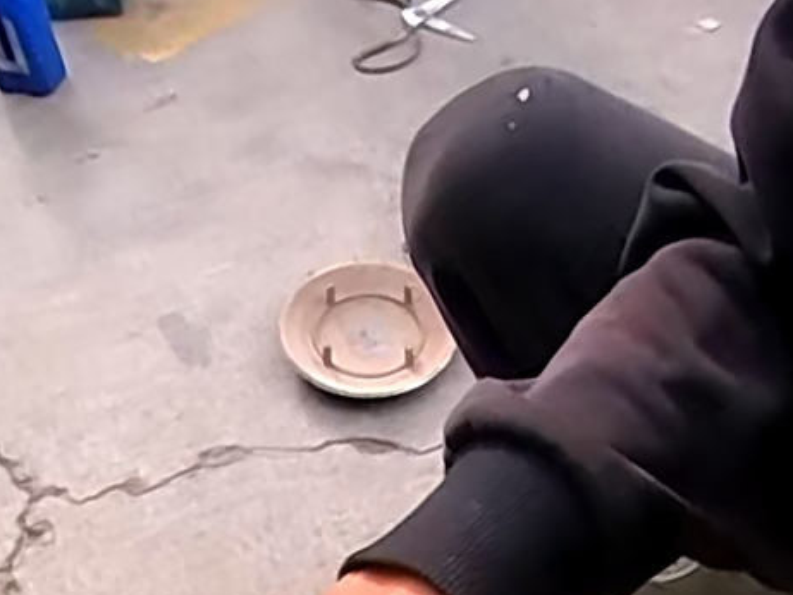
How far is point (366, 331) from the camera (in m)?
0.893
